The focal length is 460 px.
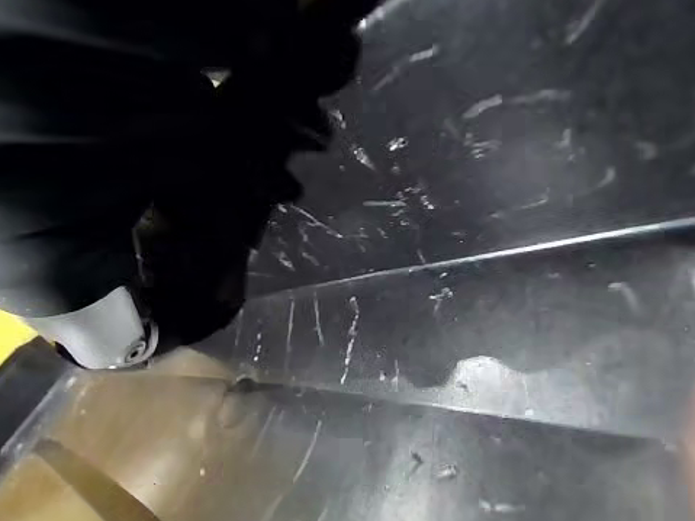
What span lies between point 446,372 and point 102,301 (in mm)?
57

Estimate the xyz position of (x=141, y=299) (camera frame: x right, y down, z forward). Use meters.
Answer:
(-0.039, 0.007, 0.084)

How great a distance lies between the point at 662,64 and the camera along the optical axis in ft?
0.171

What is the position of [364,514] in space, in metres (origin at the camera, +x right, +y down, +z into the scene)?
(0.002, 0.035, 0.061)

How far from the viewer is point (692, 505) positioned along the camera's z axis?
0.046 meters

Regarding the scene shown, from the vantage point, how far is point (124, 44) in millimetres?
44

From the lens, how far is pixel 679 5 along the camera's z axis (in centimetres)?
4.8

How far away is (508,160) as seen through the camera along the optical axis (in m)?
0.063

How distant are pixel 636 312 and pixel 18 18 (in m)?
0.070

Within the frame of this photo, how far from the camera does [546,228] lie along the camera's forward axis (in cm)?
6.8

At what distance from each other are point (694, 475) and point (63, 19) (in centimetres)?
7.3

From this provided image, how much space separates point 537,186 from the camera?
0.065 meters

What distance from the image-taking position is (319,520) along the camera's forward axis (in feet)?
0.213

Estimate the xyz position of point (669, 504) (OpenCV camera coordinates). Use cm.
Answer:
(3.2, 2.5, 4.7)

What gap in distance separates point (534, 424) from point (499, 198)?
31 mm

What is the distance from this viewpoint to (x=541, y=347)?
61 mm

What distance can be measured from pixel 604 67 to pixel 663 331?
30mm
